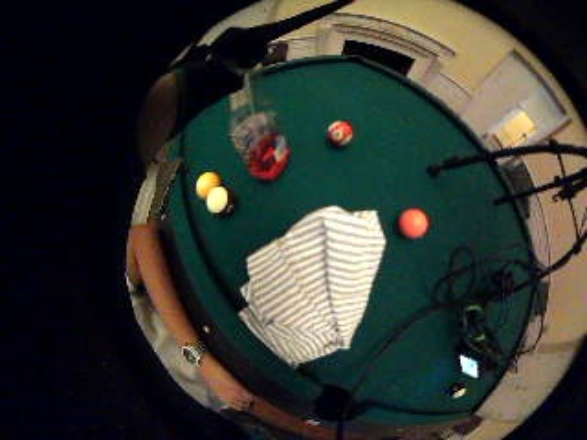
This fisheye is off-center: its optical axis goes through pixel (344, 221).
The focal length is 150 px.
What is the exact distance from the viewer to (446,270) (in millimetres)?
288

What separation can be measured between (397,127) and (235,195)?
0.498 m

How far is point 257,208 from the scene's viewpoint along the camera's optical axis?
0.259 m

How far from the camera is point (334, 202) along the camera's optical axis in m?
0.290

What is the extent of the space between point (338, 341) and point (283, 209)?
25.7 cm

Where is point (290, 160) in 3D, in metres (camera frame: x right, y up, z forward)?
(-0.120, 0.138, 0.305)

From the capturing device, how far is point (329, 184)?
0.301 m

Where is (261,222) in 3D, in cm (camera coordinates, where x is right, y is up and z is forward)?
(-15.4, -0.2, 25.2)

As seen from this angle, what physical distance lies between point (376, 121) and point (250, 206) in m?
0.432

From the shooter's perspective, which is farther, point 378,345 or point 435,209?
point 435,209

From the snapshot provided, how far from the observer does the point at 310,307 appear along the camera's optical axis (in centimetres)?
19.5

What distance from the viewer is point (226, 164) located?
273 mm

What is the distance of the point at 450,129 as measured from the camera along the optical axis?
491 millimetres

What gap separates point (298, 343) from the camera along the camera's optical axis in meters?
0.190

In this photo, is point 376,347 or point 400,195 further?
point 400,195

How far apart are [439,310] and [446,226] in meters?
0.205

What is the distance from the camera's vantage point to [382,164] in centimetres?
34.3

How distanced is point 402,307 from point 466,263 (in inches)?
8.82

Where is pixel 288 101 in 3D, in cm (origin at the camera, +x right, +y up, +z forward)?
(-19.0, 41.2, 38.1)

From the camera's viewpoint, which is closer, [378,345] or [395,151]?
[378,345]

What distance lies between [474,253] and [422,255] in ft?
0.632
